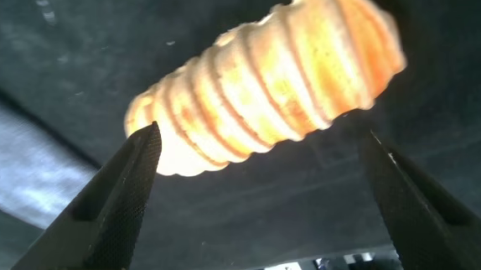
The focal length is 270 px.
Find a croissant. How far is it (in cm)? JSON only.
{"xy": [301, 67], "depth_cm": 10.9}
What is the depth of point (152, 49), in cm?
14.3
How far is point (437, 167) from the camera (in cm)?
18.6
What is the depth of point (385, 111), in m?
0.158
